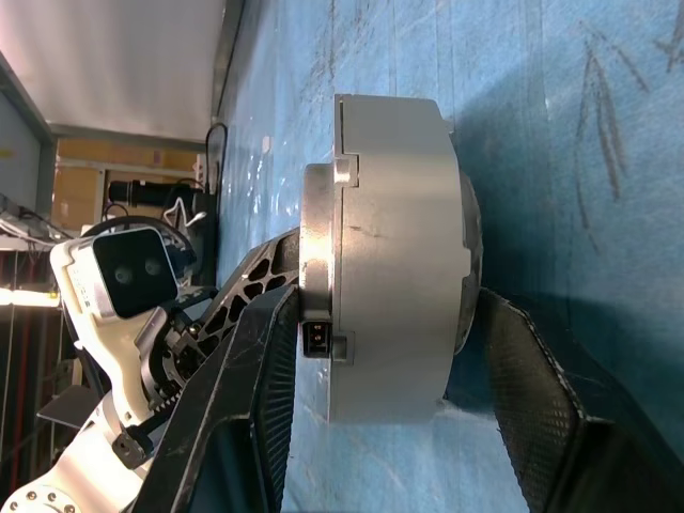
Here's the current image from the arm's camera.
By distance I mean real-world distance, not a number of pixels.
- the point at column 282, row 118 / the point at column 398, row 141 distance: 12 inches.
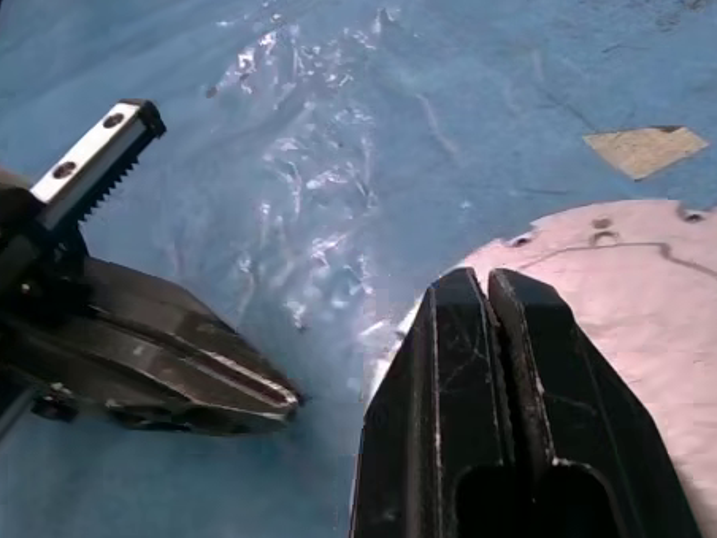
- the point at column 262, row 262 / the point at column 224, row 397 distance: 3 inches.
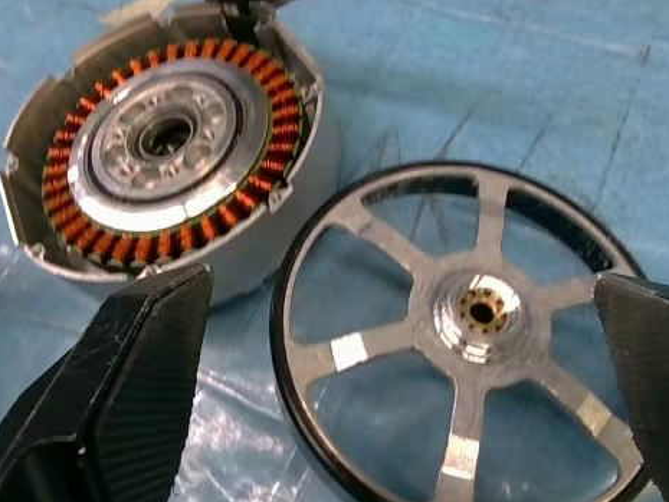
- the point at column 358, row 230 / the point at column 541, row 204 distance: 2 inches.
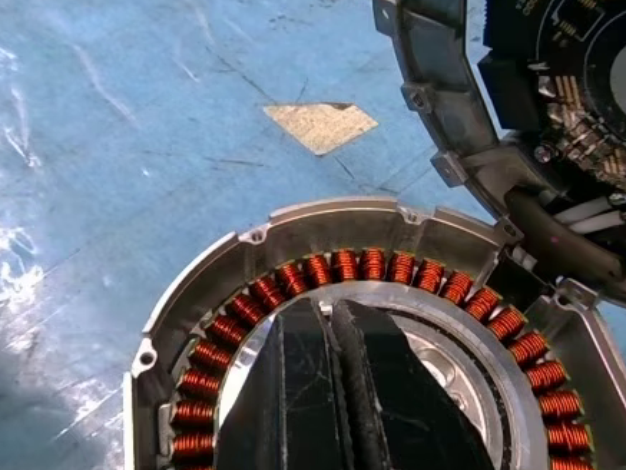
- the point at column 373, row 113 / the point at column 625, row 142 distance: 4 inches.
